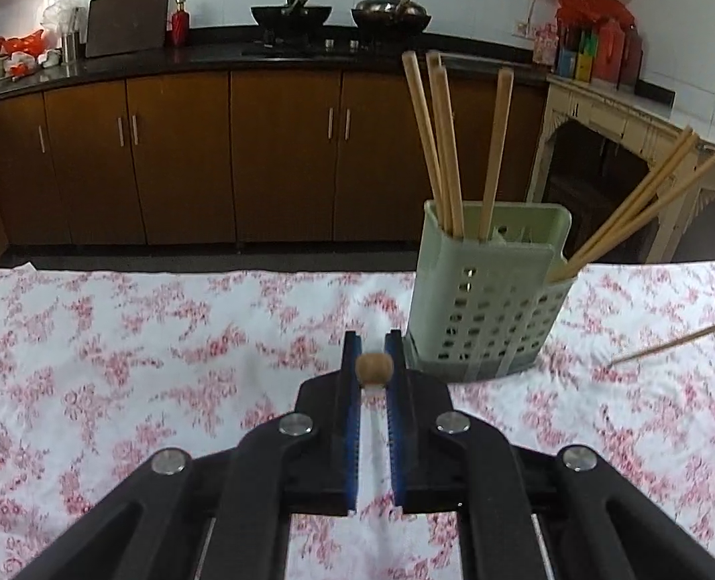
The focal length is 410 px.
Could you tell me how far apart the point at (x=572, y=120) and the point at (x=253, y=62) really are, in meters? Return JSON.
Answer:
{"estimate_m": 1.10}
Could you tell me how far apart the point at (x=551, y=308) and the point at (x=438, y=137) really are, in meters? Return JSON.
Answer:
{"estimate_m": 0.19}
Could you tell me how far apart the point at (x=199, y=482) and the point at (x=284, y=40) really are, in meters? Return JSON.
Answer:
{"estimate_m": 1.63}
